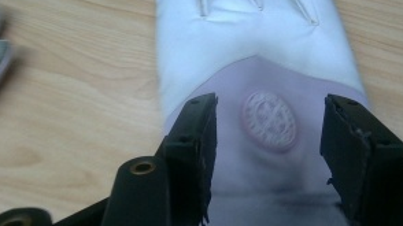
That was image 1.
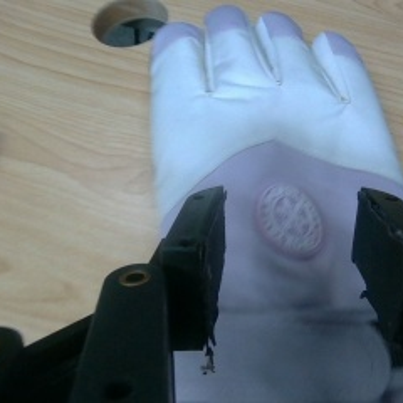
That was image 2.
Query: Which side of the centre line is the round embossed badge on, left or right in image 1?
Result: right
